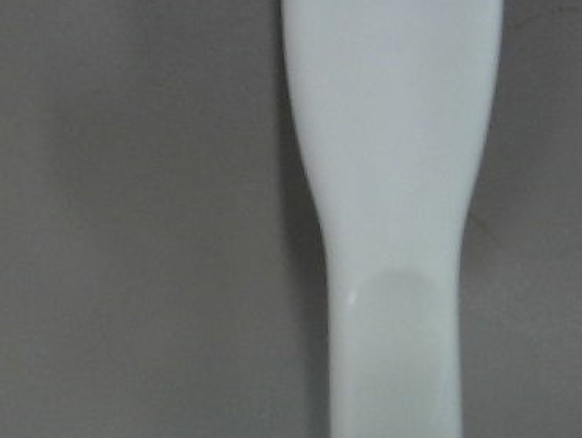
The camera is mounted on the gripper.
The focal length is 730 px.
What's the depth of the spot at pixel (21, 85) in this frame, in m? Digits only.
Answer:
0.204
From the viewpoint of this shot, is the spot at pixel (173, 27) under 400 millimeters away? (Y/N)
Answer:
Y
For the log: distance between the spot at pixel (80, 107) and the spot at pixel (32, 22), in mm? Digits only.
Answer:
26
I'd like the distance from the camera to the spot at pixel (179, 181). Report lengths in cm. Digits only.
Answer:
20.8
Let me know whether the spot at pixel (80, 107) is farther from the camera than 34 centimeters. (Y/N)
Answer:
N
